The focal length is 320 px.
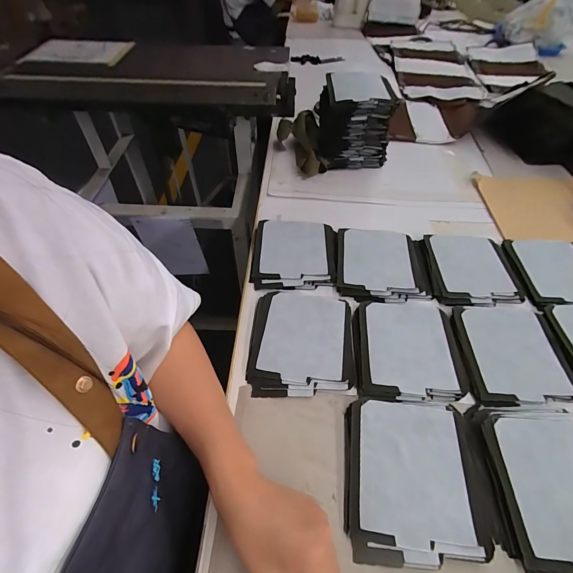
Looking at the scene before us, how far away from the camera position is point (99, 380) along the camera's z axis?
215 millimetres

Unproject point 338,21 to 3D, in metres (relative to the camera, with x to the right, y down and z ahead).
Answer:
(0.195, -0.986, 1.216)

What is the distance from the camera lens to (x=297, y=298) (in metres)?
0.488

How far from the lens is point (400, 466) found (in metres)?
0.339

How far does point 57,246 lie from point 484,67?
1.504 m

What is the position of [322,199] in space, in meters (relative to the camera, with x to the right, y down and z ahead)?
(0.071, -0.172, 0.642)

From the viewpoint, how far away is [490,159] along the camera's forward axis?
2.511ft

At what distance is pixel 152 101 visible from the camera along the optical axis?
666 millimetres

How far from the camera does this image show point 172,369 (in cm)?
35.3

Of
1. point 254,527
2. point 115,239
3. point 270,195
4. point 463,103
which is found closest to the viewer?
point 115,239

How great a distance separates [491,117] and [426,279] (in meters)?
0.600

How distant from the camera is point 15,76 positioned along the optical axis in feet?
2.218

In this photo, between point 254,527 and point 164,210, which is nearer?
point 254,527

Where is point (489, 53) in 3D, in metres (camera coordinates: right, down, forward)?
(0.748, -0.856, 1.196)

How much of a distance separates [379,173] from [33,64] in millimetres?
780

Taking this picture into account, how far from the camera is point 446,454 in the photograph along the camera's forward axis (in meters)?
0.348

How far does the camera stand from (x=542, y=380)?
15.76 inches

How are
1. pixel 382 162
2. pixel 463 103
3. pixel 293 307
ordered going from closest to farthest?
pixel 293 307 → pixel 382 162 → pixel 463 103

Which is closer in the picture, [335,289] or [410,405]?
[410,405]

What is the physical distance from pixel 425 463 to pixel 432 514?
0.149 ft

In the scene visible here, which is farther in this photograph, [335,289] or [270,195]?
[270,195]

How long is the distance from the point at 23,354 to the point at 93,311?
0.045 metres

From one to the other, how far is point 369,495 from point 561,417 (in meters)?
0.251
